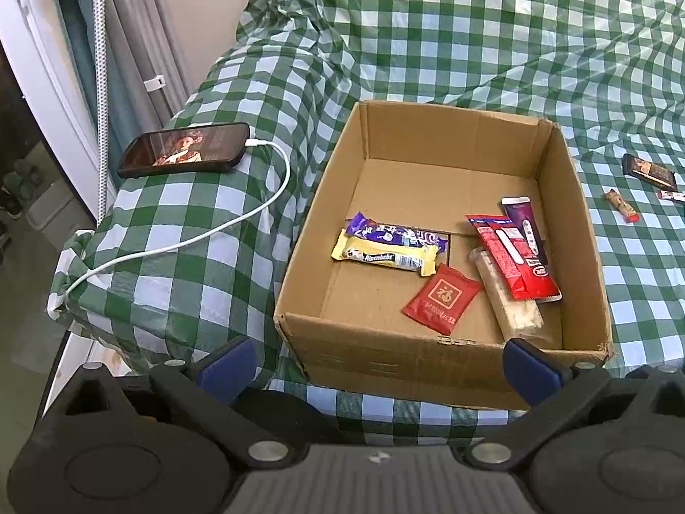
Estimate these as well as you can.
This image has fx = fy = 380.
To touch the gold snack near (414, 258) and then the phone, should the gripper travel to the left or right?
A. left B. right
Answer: A.
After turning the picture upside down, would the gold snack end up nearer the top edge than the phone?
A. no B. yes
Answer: B.
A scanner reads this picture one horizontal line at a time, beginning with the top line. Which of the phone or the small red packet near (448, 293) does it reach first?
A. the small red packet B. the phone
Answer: B.
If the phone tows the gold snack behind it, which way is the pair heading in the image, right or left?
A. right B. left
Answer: B.
